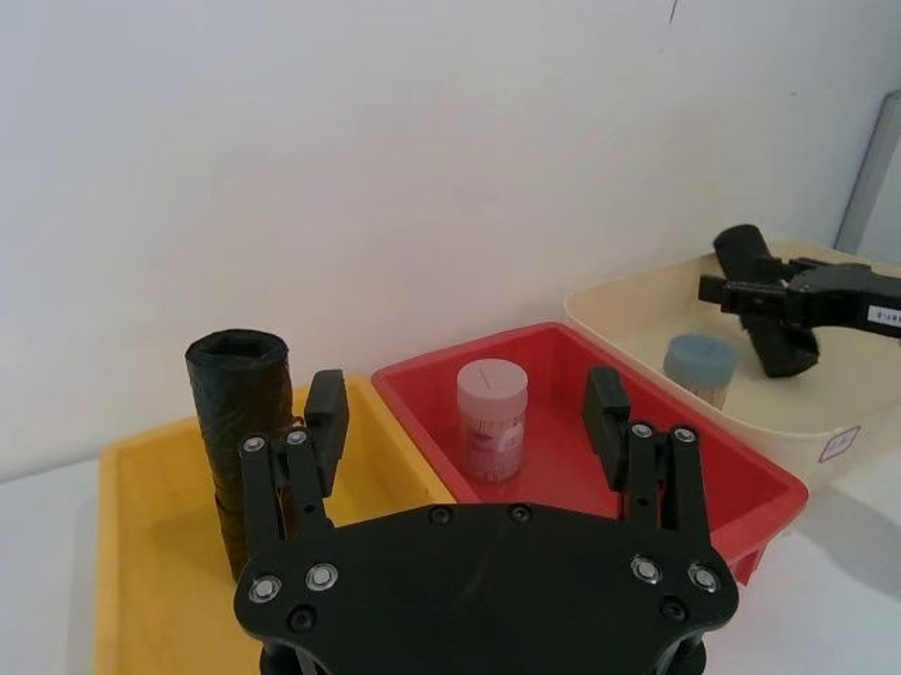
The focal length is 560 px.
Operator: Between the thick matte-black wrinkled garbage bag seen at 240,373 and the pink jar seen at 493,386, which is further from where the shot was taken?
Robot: pink jar
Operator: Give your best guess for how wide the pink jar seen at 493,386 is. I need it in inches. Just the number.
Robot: 1.8
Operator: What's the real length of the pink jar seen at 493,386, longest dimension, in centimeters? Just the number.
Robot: 9.4
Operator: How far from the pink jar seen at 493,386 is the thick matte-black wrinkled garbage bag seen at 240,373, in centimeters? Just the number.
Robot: 18.8
